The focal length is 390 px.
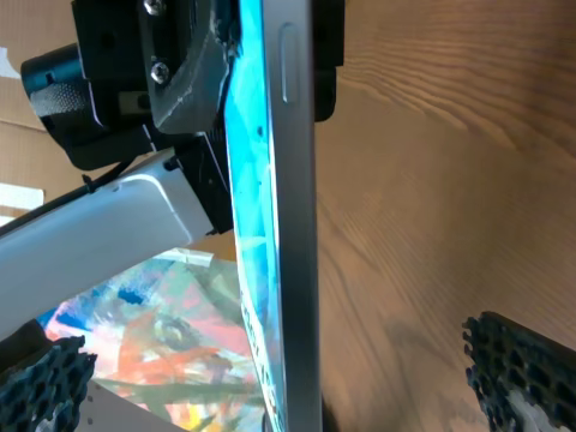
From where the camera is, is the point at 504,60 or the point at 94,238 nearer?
the point at 94,238

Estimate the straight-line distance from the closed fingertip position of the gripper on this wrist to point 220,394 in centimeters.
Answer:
117.9

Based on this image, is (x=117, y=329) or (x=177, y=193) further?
(x=117, y=329)

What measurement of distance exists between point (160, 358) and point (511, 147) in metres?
0.999

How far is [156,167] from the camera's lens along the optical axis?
0.227 m

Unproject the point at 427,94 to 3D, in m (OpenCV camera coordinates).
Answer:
(0.157, -0.137, 0.448)

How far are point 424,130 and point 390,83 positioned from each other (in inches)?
4.64

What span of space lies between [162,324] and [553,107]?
37.28 inches

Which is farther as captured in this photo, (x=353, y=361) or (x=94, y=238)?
(x=353, y=361)

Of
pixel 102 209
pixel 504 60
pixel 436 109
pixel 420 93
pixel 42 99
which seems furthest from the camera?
pixel 420 93

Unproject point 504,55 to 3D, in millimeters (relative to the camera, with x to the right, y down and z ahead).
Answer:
(193, -143, 357)

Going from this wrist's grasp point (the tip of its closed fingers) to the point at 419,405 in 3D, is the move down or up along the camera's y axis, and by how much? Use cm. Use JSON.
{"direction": "down", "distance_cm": 14.1}

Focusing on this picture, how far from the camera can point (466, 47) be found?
40.5 centimetres

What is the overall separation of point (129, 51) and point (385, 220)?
382 mm

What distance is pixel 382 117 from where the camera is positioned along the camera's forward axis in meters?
0.531

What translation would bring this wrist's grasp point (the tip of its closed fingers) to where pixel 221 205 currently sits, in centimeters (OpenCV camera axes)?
(-3.5, -4.1, 14.3)

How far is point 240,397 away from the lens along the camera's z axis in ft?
3.828

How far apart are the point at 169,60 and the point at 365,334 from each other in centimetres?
42.0

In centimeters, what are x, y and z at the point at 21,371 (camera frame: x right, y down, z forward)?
(-5.2, 3.0, 7.2)

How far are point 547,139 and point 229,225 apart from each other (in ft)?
0.814

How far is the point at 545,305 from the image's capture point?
0.281 meters

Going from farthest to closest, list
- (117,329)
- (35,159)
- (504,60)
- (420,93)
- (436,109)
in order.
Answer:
(117,329)
(35,159)
(420,93)
(436,109)
(504,60)

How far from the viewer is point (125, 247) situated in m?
0.238

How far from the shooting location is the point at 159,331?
1.007 meters

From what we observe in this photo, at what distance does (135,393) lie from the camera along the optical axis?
1.079m

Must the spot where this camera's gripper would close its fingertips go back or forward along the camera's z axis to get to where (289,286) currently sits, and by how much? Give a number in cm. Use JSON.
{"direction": "back", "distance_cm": 3.6}

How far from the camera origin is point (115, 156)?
228 millimetres
